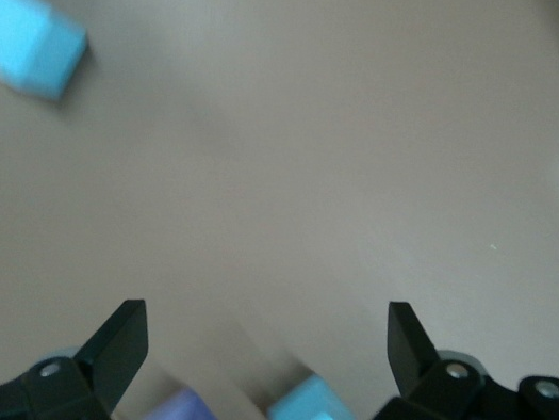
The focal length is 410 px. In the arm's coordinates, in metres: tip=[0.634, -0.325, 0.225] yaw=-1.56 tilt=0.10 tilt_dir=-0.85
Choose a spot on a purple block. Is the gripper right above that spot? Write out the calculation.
Purple block: pixel (188, 399)
Spot straight below the gripper: (263, 229)
Error right in the picture: about -0.074 m
Error up in the picture: about -0.153 m
Picture right, in the arm's axes = (cos(yaw), sin(yaw)) = (cos(-1.56), sin(-1.56)) = (0.011, -1.000)
Picture up, in the arm's axes = (-sin(yaw), cos(yaw)) = (1.000, 0.011)
Move = error right * picture right + error up * picture up = -0.074 * (0.011, -1.000) + (-0.153) * (1.000, 0.011) = (-0.154, 0.072) m
Goal = tip + move = (0.634, -0.325) + (-0.154, 0.072) = (0.480, -0.253) m
Distance to move = sqrt((-0.154)^2 + 0.072^2) = 0.170 m
Lined up (within 0.02 m)? 0.170 >= 0.02, so no
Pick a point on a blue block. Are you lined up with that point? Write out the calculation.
Blue block: pixel (6, 33)
Spot straight below the gripper: (263, 229)
Error right in the picture: about -0.193 m
Error up in the picture: about 0.167 m
Picture right, in the arm's axes = (cos(yaw), sin(yaw)) = (cos(-1.56), sin(-1.56)) = (0.011, -1.000)
Picture up, in the arm's axes = (-sin(yaw), cos(yaw)) = (1.000, 0.011)
Move = error right * picture right + error up * picture up = -0.193 * (0.011, -1.000) + 0.167 * (1.000, 0.011) = (0.165, 0.195) m
Goal = tip + move = (0.634, -0.325) + (0.165, 0.195) = (0.799, -0.130) m
Distance to move = sqrt(0.165^2 + 0.195^2) = 0.255 m
Lined up (within 0.02 m)? 0.255 >= 0.02, so no
